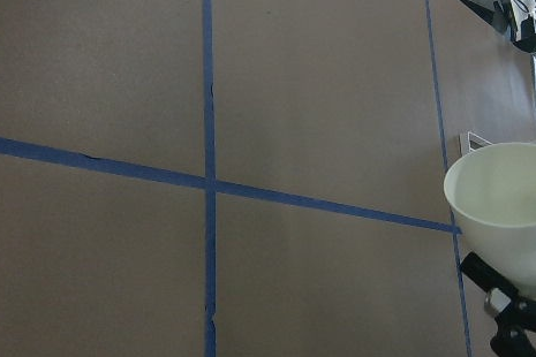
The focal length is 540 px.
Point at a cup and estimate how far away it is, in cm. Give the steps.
Pixel: (511, 192)
Edge pixels: (505, 277), (514, 143)
Size in the image = sqrt((514 - 505)^2 + (277 - 143)^2) = 134 px
Physical size ≈ 8.7 cm
Depth = focal length * physical size / size in the image = 540 * 8.7 / 134 = 35.1 cm
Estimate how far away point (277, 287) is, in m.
0.453
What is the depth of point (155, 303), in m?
0.368
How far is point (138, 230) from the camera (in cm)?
37.1
